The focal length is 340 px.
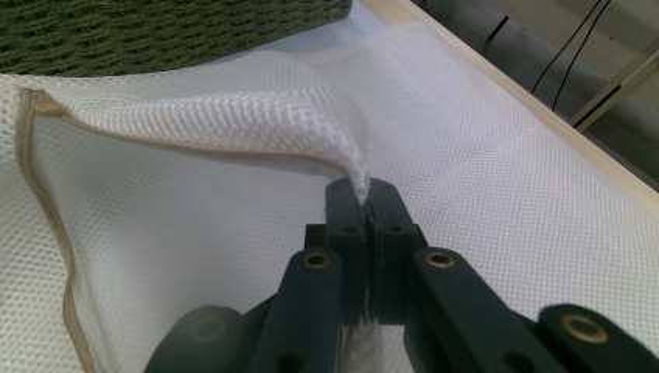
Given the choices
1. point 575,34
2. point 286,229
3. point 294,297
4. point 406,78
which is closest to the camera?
point 294,297

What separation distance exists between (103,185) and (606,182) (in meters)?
0.41

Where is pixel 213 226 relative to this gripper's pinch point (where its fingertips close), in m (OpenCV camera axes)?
(-0.088, 0.021, 0.121)

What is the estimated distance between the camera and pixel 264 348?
0.158 feet

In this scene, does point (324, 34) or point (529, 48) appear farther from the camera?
point (529, 48)

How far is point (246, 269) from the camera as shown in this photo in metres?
0.22

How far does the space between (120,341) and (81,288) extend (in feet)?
0.14

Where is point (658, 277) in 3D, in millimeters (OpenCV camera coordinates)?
(245, 68, 250)

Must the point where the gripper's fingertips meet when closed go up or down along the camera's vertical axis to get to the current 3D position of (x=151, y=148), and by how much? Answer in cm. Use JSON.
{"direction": "up", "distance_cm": 3.6}

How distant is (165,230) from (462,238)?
21.2cm

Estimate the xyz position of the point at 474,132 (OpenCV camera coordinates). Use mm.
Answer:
(133, -49, 308)

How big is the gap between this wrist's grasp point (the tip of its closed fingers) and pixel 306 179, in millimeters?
151

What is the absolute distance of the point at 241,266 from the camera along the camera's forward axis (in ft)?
0.72

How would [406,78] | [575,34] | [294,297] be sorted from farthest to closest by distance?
[575,34] → [406,78] → [294,297]

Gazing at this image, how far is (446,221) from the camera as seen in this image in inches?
10.19

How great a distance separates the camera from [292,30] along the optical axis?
0.36 meters

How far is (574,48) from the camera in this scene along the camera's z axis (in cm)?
118.5

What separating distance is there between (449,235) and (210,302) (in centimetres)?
17.3

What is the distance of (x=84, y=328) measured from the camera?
193 mm

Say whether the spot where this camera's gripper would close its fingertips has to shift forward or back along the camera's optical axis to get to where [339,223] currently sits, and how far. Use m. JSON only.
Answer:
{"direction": "back", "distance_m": 0.028}

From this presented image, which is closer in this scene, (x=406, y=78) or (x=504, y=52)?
(x=406, y=78)

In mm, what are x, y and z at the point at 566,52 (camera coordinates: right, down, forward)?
(859, -485, 1211)

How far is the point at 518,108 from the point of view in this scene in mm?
333

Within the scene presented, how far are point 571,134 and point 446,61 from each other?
16.2 centimetres

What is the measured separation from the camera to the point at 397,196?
3.88 inches

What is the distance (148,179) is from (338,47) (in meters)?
0.23

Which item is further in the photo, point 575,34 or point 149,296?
point 575,34
